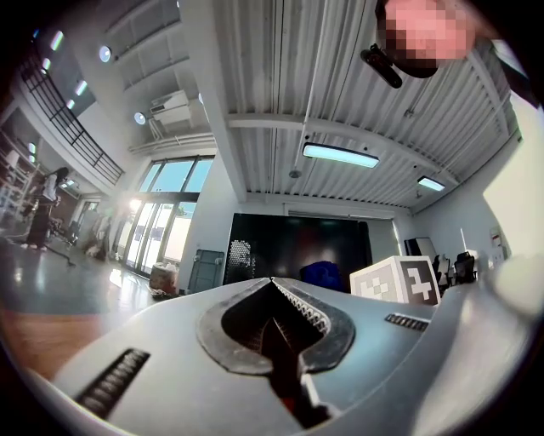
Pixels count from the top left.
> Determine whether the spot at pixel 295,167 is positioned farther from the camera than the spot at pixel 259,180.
No.
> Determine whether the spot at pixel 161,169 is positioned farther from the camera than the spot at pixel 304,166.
Yes.
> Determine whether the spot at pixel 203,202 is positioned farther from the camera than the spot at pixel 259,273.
Yes.
